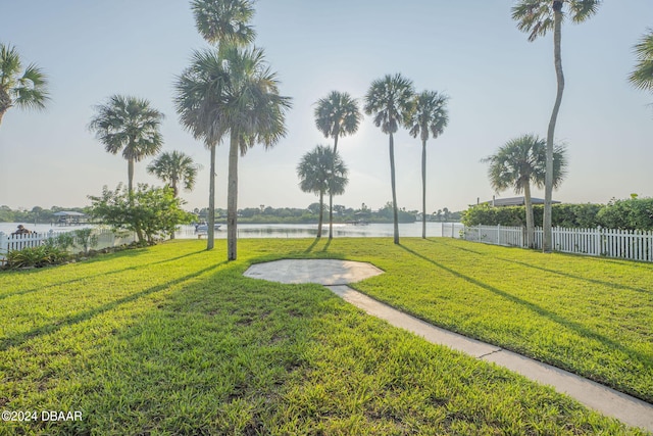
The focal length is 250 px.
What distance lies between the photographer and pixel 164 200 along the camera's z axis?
13.4m

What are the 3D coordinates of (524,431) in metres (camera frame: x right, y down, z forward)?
(1.21, 1.30, 1.54)

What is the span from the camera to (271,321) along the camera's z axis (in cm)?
321

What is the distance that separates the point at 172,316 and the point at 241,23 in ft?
38.5

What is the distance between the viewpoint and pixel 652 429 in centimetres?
158

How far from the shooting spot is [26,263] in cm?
682

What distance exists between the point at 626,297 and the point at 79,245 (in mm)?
14917

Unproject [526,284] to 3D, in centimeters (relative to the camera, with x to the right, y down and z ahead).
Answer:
(406, 134, 511)

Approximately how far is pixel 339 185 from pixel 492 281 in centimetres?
1758

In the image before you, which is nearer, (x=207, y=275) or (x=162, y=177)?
(x=207, y=275)

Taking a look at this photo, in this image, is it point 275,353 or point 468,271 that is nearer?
point 275,353

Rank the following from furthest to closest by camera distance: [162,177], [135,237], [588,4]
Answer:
[162,177], [135,237], [588,4]

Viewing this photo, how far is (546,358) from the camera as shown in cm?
237

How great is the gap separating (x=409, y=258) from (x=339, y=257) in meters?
2.41

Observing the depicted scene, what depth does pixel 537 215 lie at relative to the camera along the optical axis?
1280cm

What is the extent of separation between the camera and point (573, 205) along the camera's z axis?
1075cm

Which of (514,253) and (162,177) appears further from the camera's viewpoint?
(162,177)

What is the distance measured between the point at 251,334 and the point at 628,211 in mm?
12514

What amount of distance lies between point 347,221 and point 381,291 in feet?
200

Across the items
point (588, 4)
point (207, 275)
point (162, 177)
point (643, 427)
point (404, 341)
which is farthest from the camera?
point (162, 177)

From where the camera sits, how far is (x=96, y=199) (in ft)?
37.4

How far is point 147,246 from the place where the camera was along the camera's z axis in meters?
12.9

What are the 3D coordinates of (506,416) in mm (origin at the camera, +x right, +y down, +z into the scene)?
(1177, 1294, 1649)
